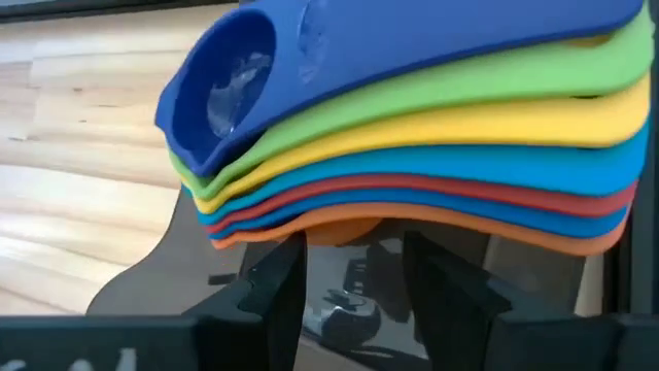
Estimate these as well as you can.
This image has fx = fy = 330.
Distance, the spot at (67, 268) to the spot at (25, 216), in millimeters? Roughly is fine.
Around 65 mm
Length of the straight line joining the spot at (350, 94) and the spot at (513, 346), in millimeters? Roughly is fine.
Around 56 mm
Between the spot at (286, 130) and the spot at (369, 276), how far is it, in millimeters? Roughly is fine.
Around 114 mm
